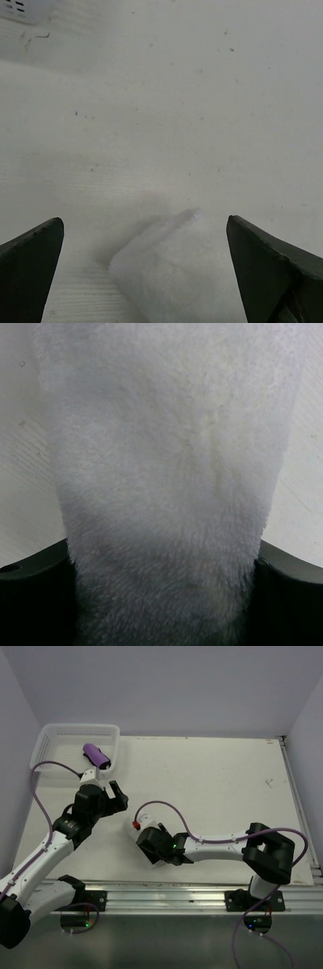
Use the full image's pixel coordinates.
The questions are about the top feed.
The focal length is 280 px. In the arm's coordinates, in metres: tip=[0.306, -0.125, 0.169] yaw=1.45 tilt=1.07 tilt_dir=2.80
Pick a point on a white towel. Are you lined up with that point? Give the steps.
White towel: at (174, 276)
Spot straight below the gripper: (94, 223)
Offset right in the picture ≈ 0.059 m
Offset up in the picture ≈ -0.045 m
Picture right, in the arm's axes = (cos(yaw), sin(yaw)) = (cos(1.45), sin(1.45)) = (0.121, 0.993)
Picture up, in the arm's axes = (-sin(yaw), cos(yaw)) = (-0.993, 0.121)
Move = offset right × picture right + offset up × picture up = 0.059 × (0.121, 0.993) + (-0.045) × (-0.993, 0.121) = (0.052, 0.053) m
Target = tip + move = (0.306, -0.125) + (0.052, 0.053) = (0.358, -0.072) m
Distance to move = √(0.052² + 0.053²) = 0.074 m
Lined up (within 0.02 m)? 0.074 ≥ 0.02, so no
